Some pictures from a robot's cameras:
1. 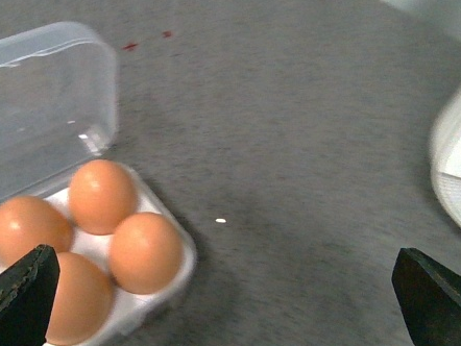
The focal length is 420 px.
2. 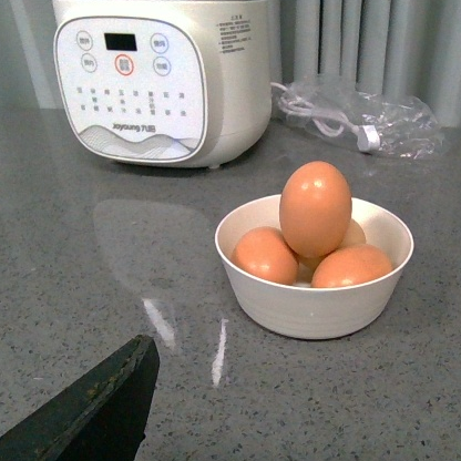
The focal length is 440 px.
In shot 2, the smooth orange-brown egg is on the right.
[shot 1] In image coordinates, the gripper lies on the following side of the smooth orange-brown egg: right.
